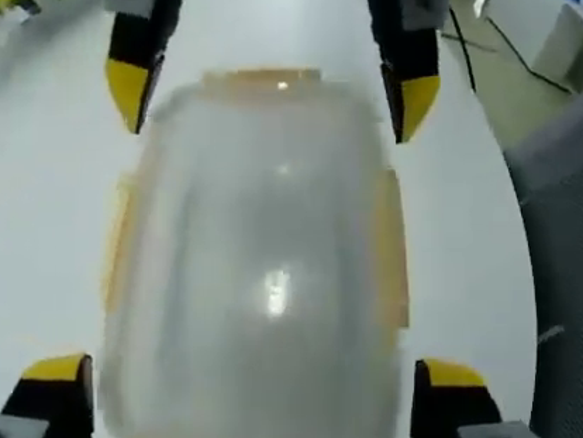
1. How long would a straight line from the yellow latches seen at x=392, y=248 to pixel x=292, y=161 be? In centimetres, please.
approx 8.9 centimetres
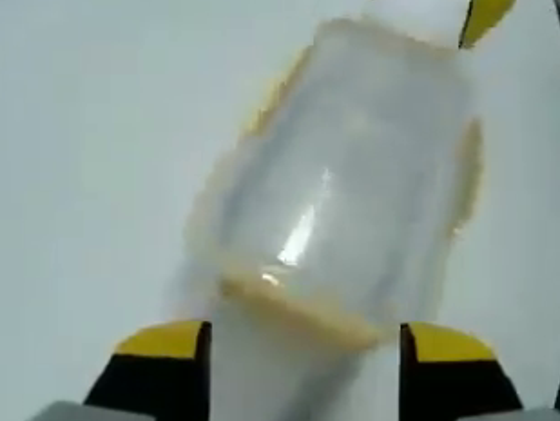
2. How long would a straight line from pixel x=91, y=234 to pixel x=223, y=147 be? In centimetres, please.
approx 10.3 centimetres
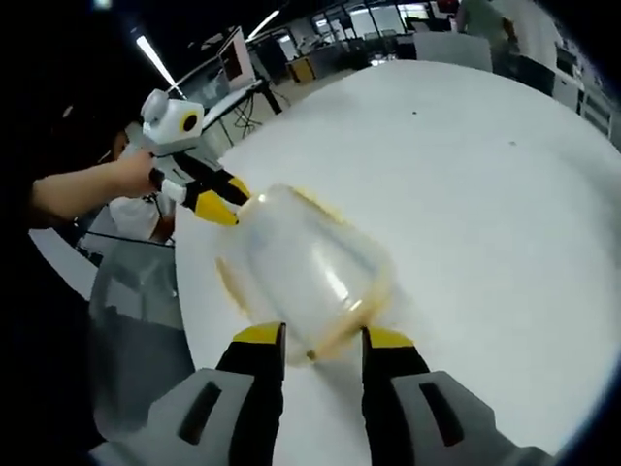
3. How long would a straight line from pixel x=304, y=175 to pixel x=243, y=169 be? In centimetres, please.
approx 21.6 centimetres
